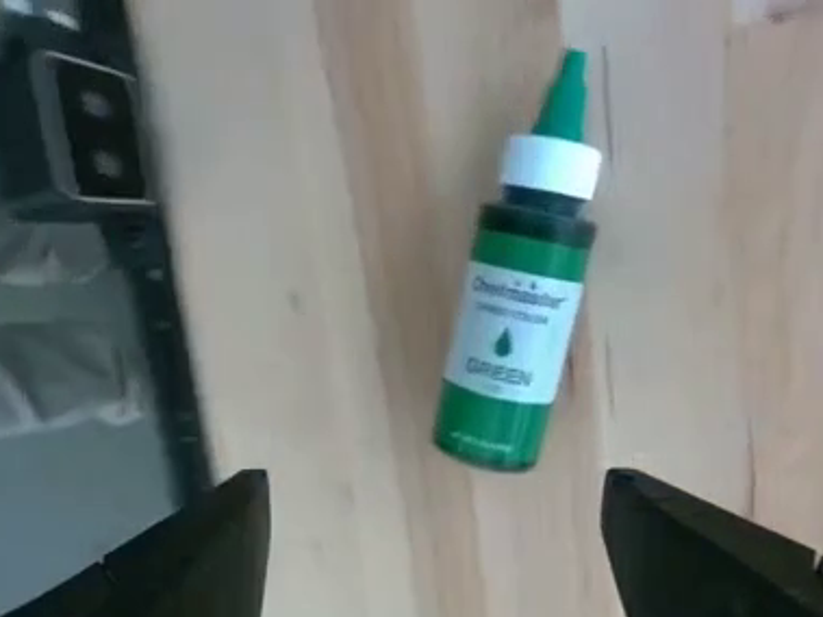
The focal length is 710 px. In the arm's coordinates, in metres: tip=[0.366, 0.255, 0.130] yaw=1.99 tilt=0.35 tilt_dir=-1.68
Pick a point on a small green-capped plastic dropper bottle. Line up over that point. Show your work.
Small green-capped plastic dropper bottle: pixel (522, 311)
Going straight down, the gripper lands at: (527, 391)
Error right in the image: about -0.003 m
Error up in the image: about 0.022 m
Image right, in the arm's axes = (cos(yaw), sin(yaw)) = (cos(1.99), sin(1.99)) = (-0.407, 0.913)
Image up, in the arm's axes = (-sin(yaw), cos(yaw)) = (-0.913, -0.407)
Move = error right * image right + error up * image up = -0.003 * (-0.407, 0.913) + 0.022 * (-0.913, -0.407) = (-0.019, -0.012) m
New position = tip + move = (0.366, 0.255) + (-0.019, -0.012) = (0.347, 0.243) m
Distance to move = sqrt((-0.019)^2 + (-0.012)^2) = 0.022 m
Lined up before moving (within 0.02 m)? 0.022 >= 0.02, so no
